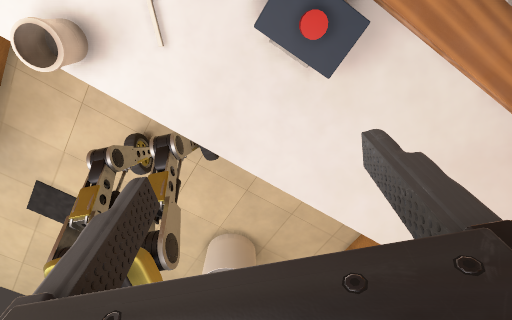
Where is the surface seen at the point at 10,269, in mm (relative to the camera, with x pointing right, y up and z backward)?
(-1655, -738, -1966)

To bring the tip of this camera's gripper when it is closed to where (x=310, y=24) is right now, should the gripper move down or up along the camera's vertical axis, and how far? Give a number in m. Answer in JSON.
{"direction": "up", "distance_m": 0.181}

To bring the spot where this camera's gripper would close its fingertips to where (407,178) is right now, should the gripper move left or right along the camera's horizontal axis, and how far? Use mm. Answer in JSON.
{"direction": "right", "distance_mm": 54}

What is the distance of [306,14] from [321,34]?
3.2 cm

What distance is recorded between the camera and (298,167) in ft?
1.922

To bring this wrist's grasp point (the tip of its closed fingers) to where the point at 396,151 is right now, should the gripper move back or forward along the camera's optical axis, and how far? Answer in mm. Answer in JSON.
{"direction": "back", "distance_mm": 34}

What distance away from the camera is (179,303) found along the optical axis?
2.39 inches

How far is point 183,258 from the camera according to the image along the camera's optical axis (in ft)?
6.321

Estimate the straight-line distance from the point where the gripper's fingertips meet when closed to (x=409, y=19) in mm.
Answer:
362

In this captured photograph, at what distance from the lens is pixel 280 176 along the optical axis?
0.595m

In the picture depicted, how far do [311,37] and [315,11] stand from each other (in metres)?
0.031

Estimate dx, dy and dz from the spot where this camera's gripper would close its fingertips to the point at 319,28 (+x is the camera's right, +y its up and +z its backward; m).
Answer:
(0.083, 0.177, -0.227)

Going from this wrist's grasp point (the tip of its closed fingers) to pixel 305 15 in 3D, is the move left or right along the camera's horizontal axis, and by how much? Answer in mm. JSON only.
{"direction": "right", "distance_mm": 64}

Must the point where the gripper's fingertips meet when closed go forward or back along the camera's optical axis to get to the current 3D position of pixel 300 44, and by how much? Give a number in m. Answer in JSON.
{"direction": "forward", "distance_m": 0.249}

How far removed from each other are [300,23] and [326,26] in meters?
0.034

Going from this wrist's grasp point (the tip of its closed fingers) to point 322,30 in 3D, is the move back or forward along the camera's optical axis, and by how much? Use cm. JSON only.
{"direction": "forward", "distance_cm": 22.8}

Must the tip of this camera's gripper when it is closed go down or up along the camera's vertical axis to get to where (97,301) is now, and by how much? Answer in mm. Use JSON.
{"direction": "down", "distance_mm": 26}

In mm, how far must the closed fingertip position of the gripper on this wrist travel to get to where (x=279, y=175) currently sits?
445

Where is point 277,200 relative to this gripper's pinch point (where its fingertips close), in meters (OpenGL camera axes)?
(0.128, -0.233, -1.568)

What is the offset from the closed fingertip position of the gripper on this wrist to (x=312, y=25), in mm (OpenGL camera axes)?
(74, 180, -225)
